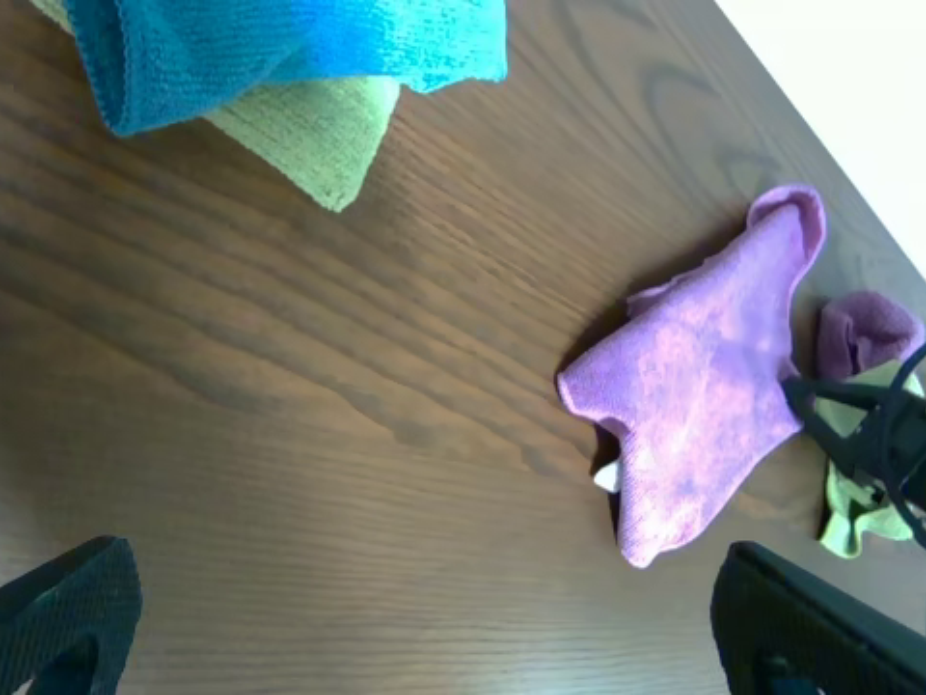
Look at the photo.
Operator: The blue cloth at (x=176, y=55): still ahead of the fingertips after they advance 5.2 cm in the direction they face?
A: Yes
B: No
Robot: A: Yes
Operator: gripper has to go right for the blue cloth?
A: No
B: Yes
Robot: A: No
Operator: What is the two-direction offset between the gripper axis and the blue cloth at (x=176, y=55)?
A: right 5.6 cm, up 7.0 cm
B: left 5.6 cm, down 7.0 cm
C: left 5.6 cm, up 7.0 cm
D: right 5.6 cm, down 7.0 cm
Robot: C: left 5.6 cm, up 7.0 cm
